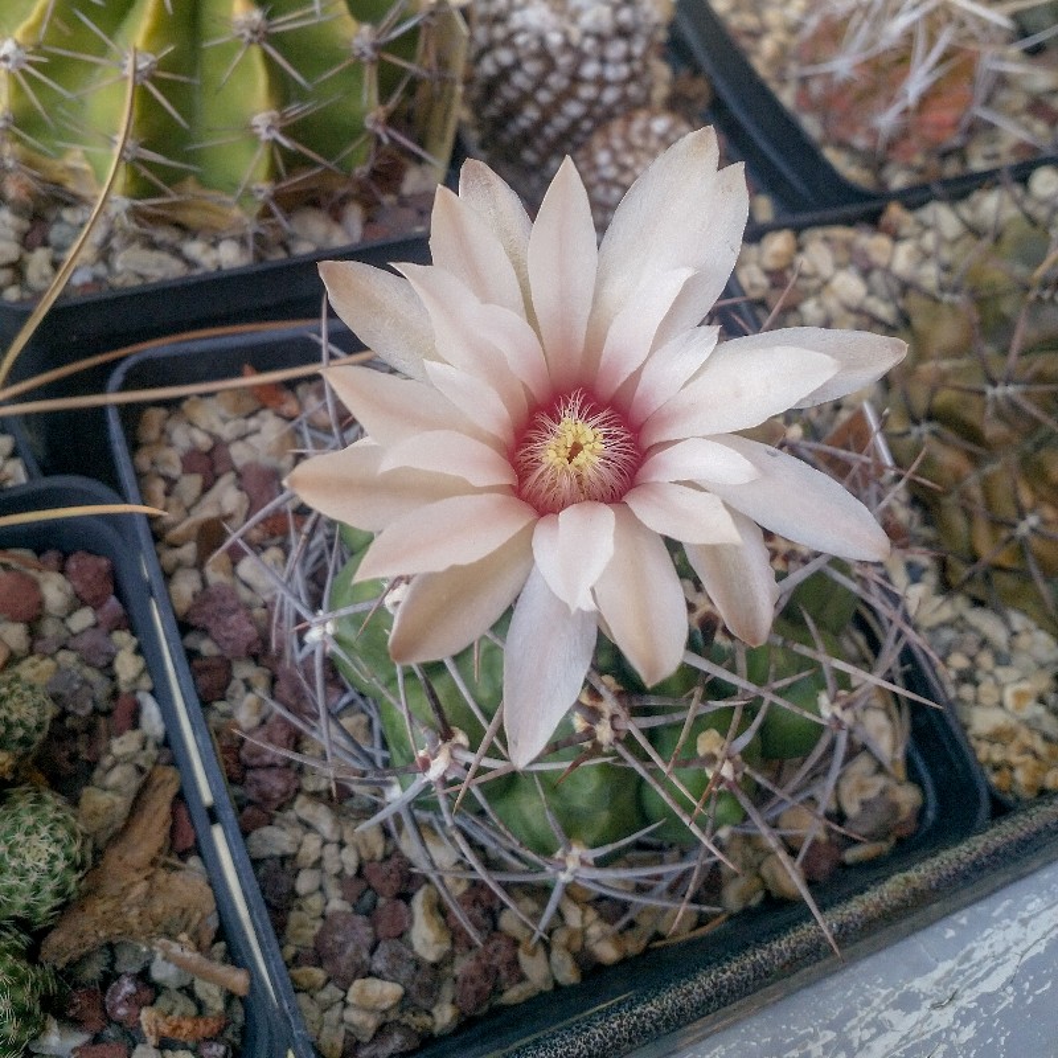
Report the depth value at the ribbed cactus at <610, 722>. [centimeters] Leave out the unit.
15.9

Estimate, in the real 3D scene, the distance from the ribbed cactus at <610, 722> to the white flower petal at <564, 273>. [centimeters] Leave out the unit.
4.8

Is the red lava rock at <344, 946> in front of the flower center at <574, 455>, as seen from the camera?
no

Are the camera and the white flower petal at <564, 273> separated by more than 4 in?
yes

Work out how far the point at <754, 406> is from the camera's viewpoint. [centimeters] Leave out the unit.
14.3

